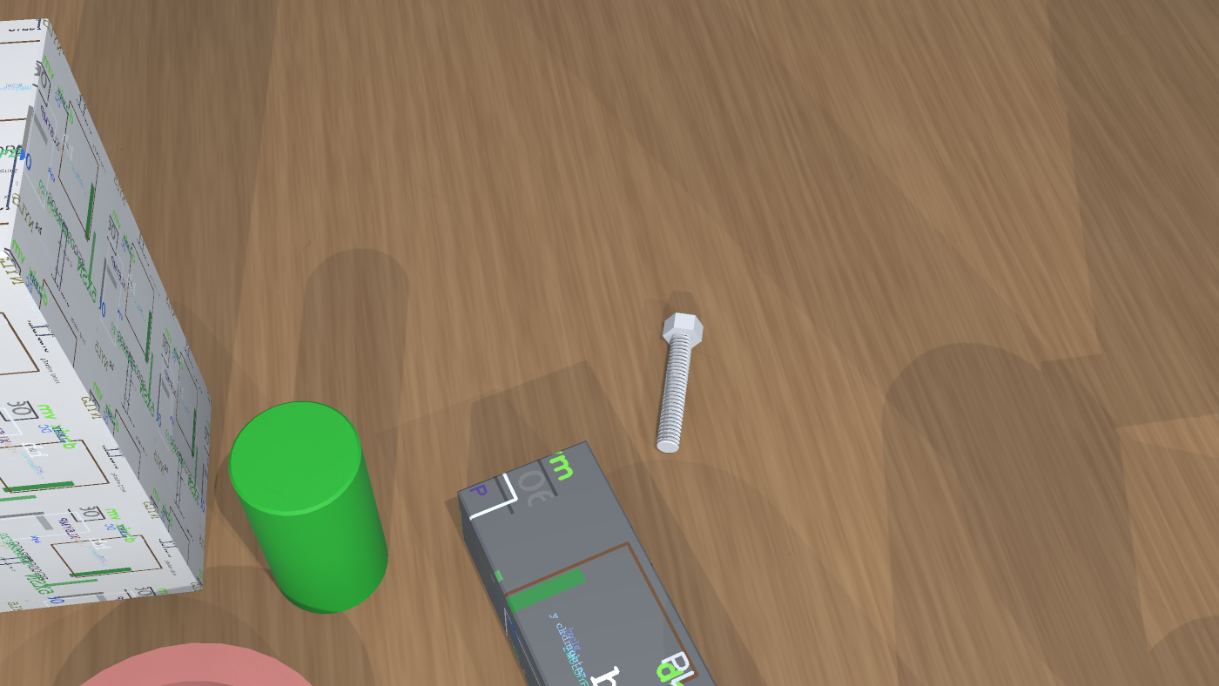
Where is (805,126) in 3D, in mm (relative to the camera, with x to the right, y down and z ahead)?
(83, -92, 530)

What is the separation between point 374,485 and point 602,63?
22.3cm

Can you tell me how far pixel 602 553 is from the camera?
0.377 meters

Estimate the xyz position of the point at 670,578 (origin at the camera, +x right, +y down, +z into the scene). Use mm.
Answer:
(20, 78, 411)

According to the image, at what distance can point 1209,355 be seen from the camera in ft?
1.543

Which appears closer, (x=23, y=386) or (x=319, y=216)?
(x=23, y=386)

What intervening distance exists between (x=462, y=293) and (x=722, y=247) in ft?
0.339

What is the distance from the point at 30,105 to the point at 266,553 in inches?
5.90

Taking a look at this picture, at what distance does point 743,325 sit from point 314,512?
0.190 metres

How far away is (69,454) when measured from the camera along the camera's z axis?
0.324 m

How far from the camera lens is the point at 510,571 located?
1.221 ft

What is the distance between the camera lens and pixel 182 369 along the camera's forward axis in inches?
15.84

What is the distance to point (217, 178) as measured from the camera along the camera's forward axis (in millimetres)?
501

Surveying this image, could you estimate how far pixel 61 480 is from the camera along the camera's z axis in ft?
1.097

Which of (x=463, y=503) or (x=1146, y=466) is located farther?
(x=1146, y=466)

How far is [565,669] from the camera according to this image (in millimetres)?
356

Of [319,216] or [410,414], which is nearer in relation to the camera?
[410,414]
